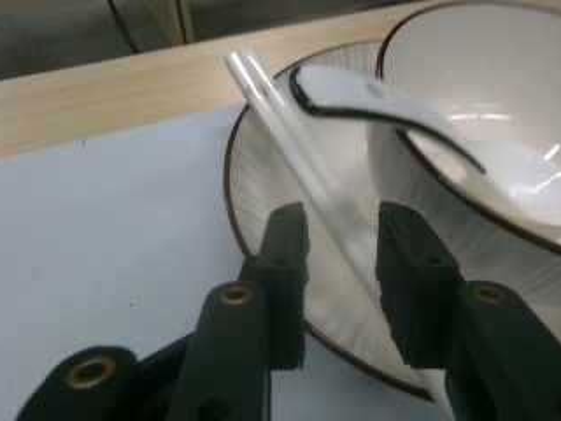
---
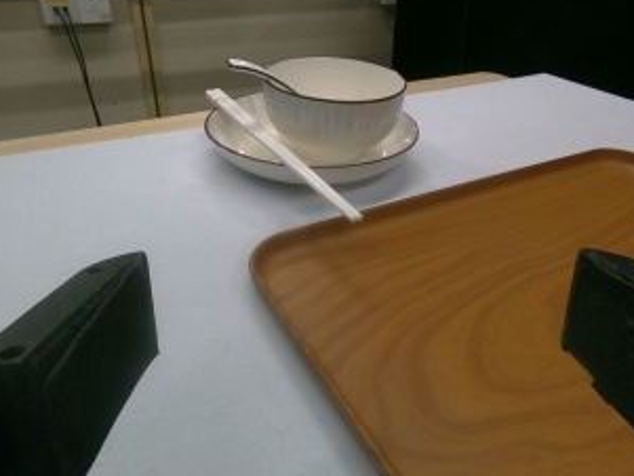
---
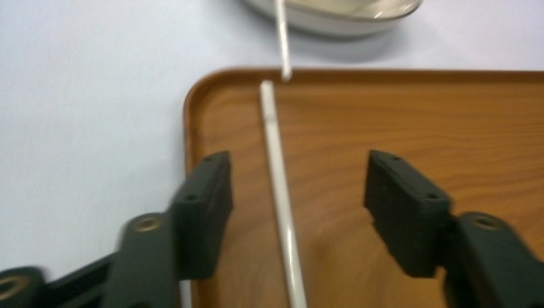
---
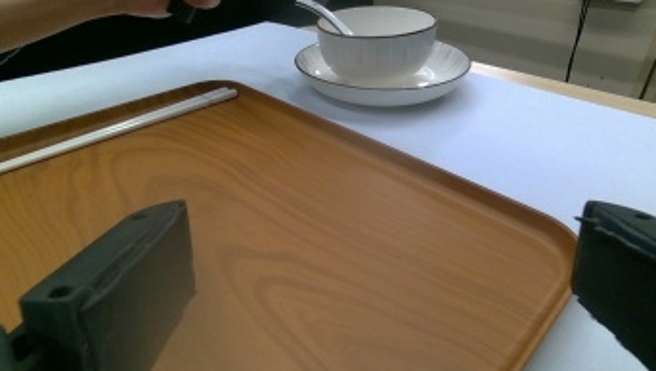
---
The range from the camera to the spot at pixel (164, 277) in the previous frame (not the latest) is fifty millimetres.
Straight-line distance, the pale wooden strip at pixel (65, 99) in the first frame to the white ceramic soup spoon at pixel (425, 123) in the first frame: two hundred thirty-four millimetres.
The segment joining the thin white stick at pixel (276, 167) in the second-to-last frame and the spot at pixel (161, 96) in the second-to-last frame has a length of seventy-nine millimetres.
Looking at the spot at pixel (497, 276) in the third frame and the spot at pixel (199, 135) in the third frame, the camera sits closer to the spot at pixel (497, 276) in the third frame.
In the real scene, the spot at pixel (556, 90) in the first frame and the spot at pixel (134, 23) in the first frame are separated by one thousand six hundred twenty-eight millimetres, point to point.
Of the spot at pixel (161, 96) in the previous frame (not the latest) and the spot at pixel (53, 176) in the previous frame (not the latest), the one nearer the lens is the spot at pixel (53, 176) in the previous frame (not the latest).
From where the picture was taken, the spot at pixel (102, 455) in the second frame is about one hundred seventy-two millimetres away.
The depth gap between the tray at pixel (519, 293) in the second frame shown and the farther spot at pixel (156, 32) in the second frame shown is one thousand one hundred ten millimetres.
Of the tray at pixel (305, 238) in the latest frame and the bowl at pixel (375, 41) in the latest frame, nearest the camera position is the tray.
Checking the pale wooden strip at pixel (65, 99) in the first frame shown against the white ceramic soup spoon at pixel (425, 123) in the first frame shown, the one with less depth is the white ceramic soup spoon.
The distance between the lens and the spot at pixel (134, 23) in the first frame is one thousand four hundred seventy-two millimetres.
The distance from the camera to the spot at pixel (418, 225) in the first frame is eighty-six millimetres.
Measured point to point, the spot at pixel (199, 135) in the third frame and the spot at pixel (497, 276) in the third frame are one hundred twenty-five millimetres apart.
